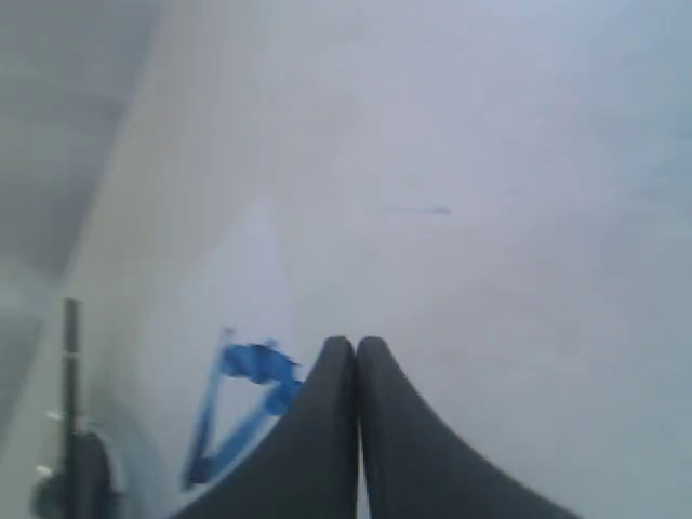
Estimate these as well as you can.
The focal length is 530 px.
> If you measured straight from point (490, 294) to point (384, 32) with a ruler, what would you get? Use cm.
About 17.4 cm
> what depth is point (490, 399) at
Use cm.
About 21.4 cm
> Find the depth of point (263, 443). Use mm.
About 78 mm
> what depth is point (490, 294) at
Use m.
About 0.224 m
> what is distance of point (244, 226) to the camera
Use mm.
About 390 mm
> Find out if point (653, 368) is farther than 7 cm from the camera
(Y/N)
Y
